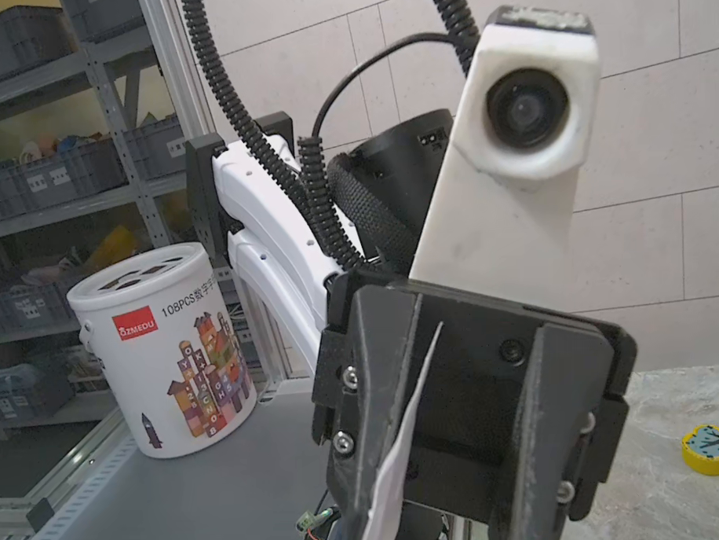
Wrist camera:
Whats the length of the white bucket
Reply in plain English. It measures roughly 0.266 m.
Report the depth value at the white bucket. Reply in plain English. That's 0.633 m.
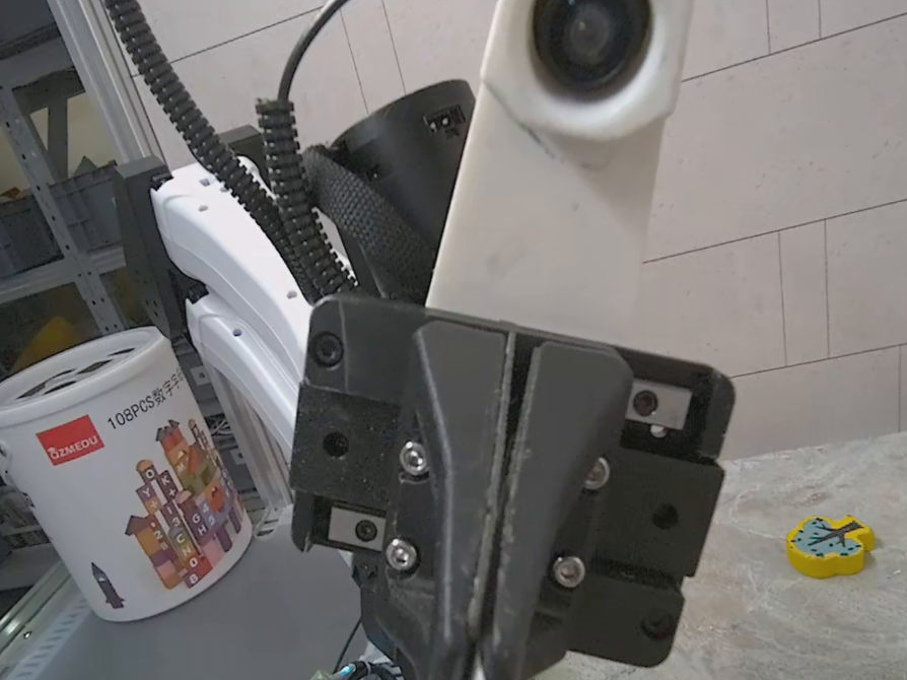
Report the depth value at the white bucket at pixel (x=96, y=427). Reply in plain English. That's 0.599 m.
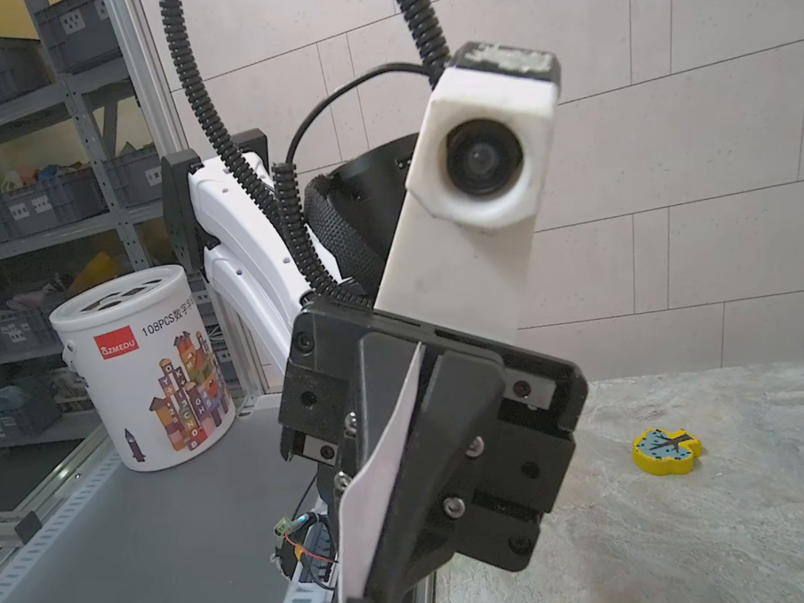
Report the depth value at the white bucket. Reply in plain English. That's 0.623 m.
